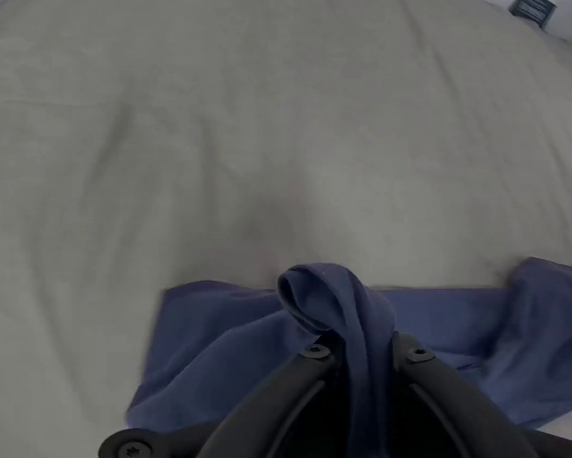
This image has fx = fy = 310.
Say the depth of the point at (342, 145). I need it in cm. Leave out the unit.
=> 28.0
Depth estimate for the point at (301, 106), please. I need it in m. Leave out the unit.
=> 0.297
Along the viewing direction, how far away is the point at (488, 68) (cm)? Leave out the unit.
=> 39.9
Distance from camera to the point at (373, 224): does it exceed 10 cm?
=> Yes.
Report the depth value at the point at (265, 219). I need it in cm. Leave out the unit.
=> 24.2
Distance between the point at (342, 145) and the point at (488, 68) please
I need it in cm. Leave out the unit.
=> 37.1
